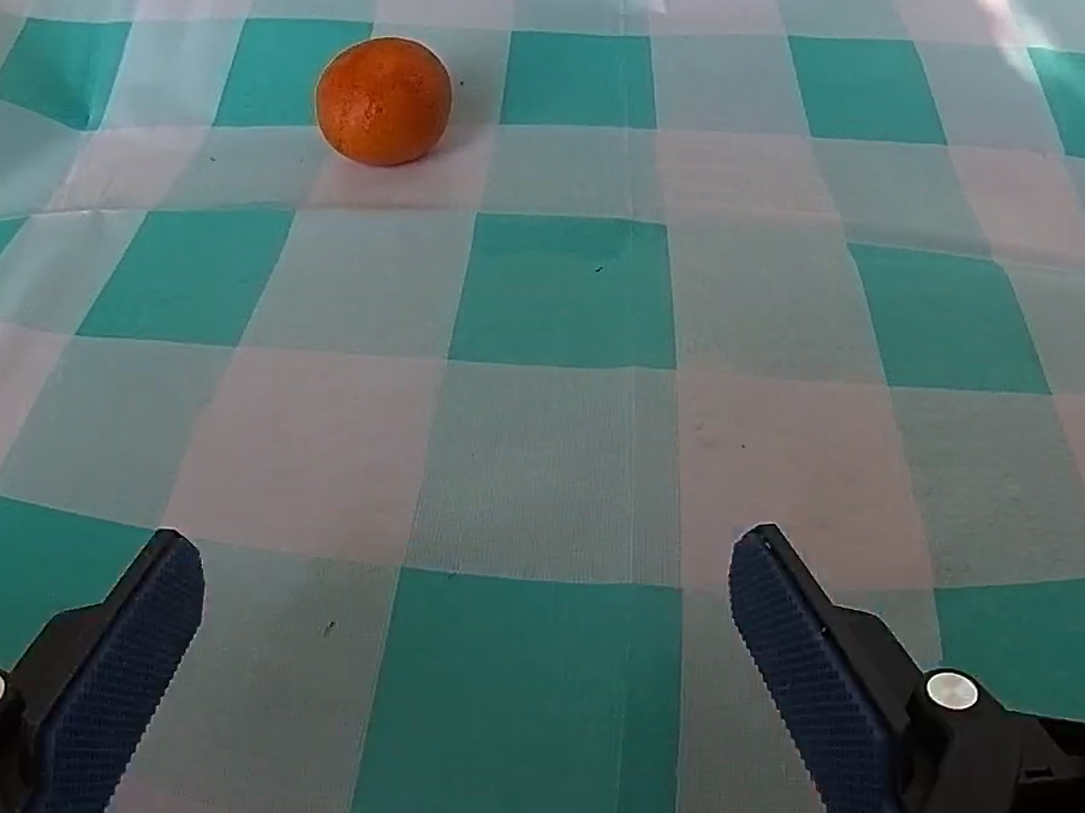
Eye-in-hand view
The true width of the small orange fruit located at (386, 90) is 44 millimeters.
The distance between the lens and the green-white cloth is 217 millimeters.
